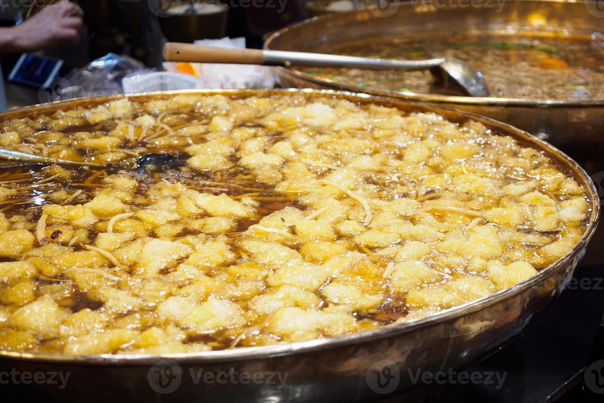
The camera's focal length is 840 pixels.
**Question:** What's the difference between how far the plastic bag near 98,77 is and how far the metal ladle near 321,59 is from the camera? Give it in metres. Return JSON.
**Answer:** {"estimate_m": 0.229}

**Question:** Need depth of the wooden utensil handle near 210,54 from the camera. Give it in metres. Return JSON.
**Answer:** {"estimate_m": 1.002}

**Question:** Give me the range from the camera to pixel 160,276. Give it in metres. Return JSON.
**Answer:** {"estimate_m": 0.712}

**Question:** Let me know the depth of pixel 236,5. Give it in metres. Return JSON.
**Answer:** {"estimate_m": 1.504}

